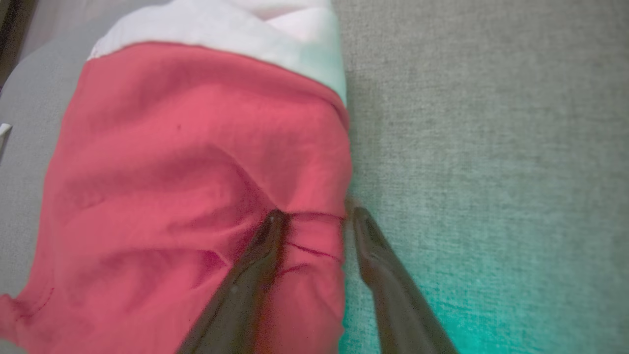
Q1. If I'm looking through this camera, how far away is the spot at column 484, row 44?
[A] 8.7 cm
[B] 2.1 cm
[C] 4.2 cm
A1. [A]

Q2. how far away is the spot at column 520, row 43 from the camera in this shot
[A] 1.8 cm
[B] 3.8 cm
[C] 8.3 cm
A2. [C]

Q3. Has the spot at column 575, row 118 got more than 4 cm of space between it and the camera?
[A] Yes
[B] No
A3. [A]

Q4. How far apart are the spot at column 520, row 43 and the spot at column 575, row 118 in real space, point to point?
A4. 3.3 cm

Q5. How far back from the lens is the spot at column 567, row 133?
[A] 3.5 cm
[B] 7.2 cm
[C] 1.7 cm
A5. [B]

Q6. is the spot at column 76, row 67 more distant from the lens than the spot at column 529, row 24
[A] Yes
[B] No
A6. [A]

